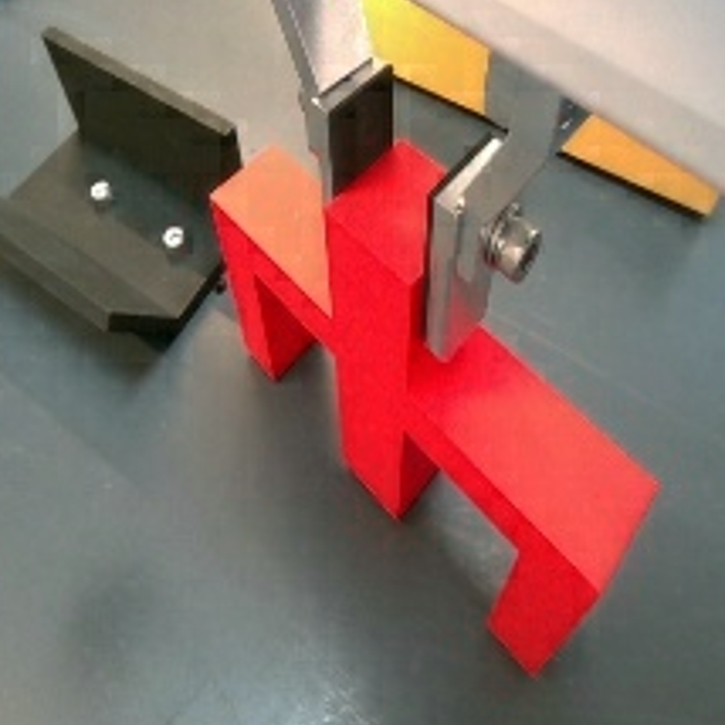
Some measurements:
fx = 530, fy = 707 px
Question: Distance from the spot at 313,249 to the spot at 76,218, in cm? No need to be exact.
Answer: ~16 centimetres

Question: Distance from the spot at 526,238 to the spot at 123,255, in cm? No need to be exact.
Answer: ~21 centimetres

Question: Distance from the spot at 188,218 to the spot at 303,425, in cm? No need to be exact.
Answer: ~11 centimetres

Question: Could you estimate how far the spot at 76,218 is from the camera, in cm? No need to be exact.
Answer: ~27 centimetres

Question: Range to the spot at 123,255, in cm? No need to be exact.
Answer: ~26 centimetres

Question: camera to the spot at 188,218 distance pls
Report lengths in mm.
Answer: ~272 millimetres

